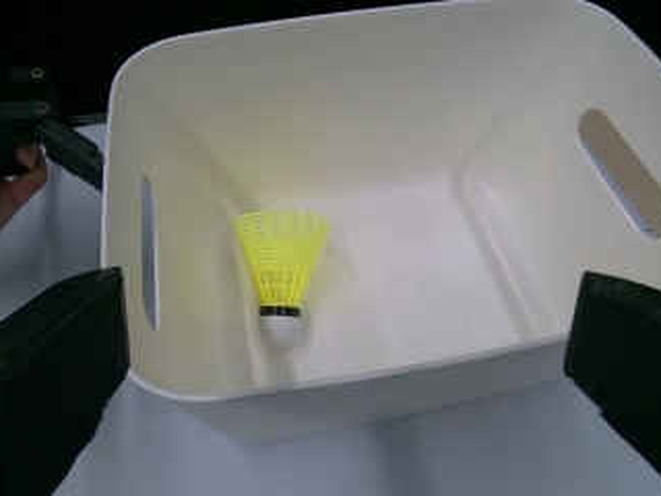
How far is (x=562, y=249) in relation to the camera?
0.989ft

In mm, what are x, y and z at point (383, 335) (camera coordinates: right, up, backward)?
(34, -58, -302)

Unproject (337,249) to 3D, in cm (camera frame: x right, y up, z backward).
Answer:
(0.5, -0.1, -33.3)

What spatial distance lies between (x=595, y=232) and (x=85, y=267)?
33.8cm

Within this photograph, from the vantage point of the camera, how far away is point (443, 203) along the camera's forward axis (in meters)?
0.357

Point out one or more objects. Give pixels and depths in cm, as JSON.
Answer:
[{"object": "shuttlecock", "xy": [279, 265], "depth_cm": 28.0}]

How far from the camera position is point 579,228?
0.286 meters

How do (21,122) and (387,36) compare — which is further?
(387,36)

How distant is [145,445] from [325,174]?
215 mm

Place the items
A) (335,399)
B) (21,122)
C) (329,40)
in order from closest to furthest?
(335,399)
(21,122)
(329,40)

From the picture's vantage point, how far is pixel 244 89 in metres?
0.260

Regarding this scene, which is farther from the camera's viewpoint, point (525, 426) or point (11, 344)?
point (525, 426)

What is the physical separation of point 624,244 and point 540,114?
100 mm

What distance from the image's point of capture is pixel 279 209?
341 millimetres

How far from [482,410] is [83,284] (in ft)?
0.880

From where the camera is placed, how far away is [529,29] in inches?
10.72

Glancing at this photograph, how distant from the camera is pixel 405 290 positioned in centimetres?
31.9

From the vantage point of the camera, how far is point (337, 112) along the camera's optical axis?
0.292 metres
